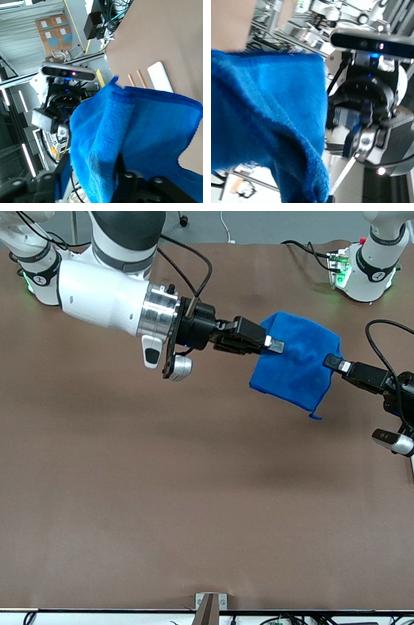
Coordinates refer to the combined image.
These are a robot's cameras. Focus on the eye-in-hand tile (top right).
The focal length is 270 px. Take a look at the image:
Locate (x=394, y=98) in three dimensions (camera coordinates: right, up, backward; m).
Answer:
(0.094, 0.004, -0.304)

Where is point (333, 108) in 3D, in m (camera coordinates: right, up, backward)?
(0.024, -0.008, -0.305)

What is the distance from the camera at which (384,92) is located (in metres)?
0.29

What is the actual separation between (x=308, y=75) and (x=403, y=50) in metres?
0.14

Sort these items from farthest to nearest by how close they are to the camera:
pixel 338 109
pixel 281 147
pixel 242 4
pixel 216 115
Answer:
1. pixel 242 4
2. pixel 338 109
3. pixel 216 115
4. pixel 281 147

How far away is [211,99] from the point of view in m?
0.20

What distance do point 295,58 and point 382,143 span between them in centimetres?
16.1

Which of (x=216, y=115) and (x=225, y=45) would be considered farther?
(x=225, y=45)

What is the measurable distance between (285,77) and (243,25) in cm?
139.0

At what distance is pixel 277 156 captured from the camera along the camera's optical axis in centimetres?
17.7

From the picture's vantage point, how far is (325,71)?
0.686ft

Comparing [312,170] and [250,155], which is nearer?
[312,170]

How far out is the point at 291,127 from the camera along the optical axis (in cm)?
18.3

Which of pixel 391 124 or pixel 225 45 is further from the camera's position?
pixel 225 45

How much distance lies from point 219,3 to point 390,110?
100.0cm

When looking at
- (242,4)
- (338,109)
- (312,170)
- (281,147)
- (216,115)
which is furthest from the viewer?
(242,4)

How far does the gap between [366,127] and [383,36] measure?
0.338 ft

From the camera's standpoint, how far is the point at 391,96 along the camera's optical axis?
11.70 inches

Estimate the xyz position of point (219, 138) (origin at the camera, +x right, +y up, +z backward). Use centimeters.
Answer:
(-6.9, -2.8, -20.7)

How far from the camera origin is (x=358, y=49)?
1.004ft

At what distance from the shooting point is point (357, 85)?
0.30m

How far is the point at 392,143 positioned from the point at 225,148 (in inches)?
8.09

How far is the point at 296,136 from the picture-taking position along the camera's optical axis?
0.18 metres
